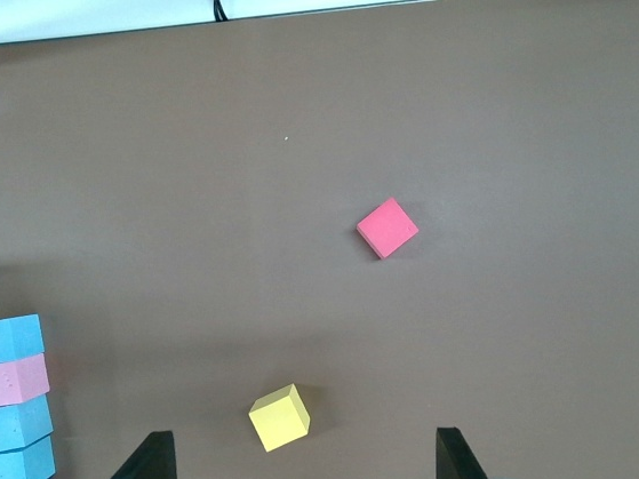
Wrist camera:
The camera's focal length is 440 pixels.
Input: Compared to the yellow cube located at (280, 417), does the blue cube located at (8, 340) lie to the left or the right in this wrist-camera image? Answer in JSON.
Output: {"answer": "left"}
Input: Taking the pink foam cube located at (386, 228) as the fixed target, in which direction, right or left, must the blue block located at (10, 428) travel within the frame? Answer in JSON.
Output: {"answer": "right"}
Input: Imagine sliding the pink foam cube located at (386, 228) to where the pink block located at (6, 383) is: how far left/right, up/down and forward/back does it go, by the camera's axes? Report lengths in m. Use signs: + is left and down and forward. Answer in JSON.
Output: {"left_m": 0.530, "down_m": 0.215, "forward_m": 0.023}
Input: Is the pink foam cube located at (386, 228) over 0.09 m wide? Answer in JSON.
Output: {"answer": false}
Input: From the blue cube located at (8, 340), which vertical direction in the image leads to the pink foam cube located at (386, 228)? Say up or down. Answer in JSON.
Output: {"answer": "up"}
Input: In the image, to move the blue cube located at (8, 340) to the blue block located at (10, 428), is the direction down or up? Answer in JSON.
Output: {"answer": "down"}
